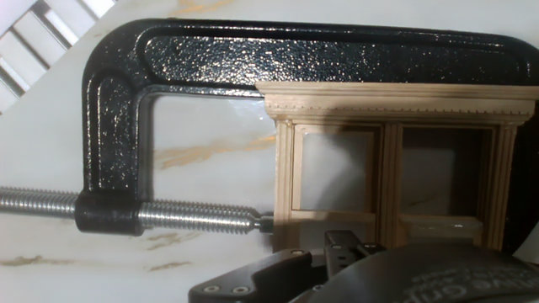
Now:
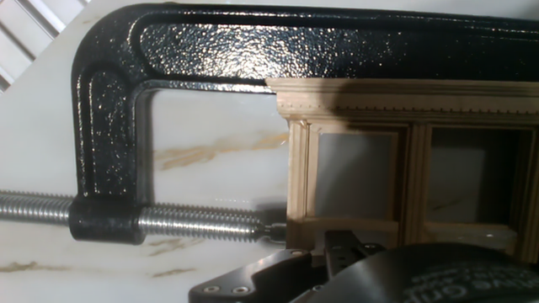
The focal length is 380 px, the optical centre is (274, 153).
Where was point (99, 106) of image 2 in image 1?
[106, 109]
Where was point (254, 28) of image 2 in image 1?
[246, 40]
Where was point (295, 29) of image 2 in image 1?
[281, 41]
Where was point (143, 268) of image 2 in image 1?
[141, 261]
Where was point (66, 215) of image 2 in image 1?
[72, 209]
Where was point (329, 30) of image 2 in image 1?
[312, 42]
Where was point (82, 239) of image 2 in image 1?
[86, 230]
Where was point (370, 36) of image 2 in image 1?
[348, 48]
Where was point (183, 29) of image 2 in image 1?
[183, 41]
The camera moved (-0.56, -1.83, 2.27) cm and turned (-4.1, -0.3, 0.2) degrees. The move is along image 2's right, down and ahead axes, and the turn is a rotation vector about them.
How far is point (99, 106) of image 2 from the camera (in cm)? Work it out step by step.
In image 1: (106, 109)
Lens distortion: small
Without the rotation = (106, 109) rotated by (4.1, 0.3, -0.2) degrees = (106, 82)
Disparity in y = 82 − 106 = -24 px
Pixels from centre = 82 − 153 = -71 px
Depth = (focal length × move down − pixels from centre × move ahead) ÷ disparity = (380 × (-1.83) − (-71) × 2.27) ÷ (-24) = (-695.4 − (-161.17)) ÷ (-24) = -534.23 ÷ (-24) = 22.3 cm
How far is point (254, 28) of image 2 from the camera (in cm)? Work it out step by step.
In image 1: (246, 40)
Lens distortion: small
Without the rotation = (246, 40) rotated by (4.1, 0.3, -0.2) degrees = (247, 10)
Disparity in y = 10 − 28 = -18 px
Pixels from centre = 10 − 153 = -143 px
Depth = (focal length × move down − pixels from centre × move ahead) ÷ disparity = (380 × (-1.83) − (-143) × 2.27) ÷ (-18) = (-695.4 − (-324.61)) ÷ (-18) = -370.79 ÷ (-18) = 20.6 cm
